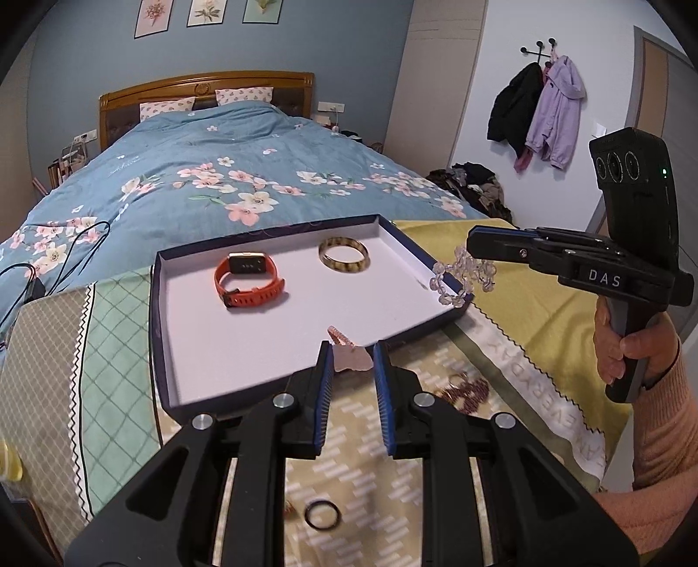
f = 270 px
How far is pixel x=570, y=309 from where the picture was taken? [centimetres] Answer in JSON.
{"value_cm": 32.8}
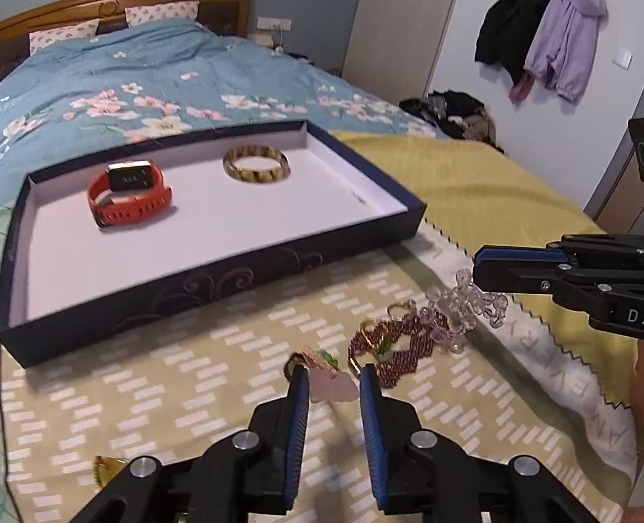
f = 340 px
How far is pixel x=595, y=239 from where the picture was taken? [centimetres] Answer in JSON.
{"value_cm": 16.8}
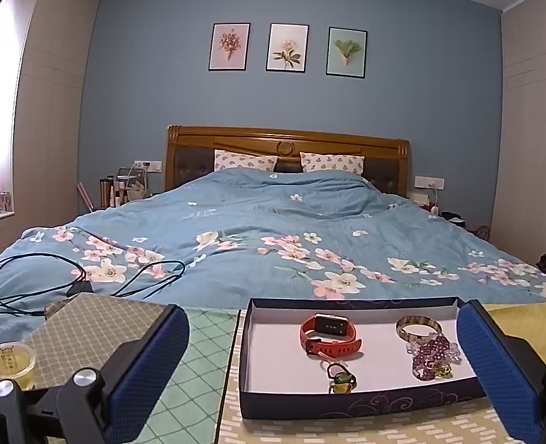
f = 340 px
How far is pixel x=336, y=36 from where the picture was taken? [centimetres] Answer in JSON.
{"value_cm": 224.8}
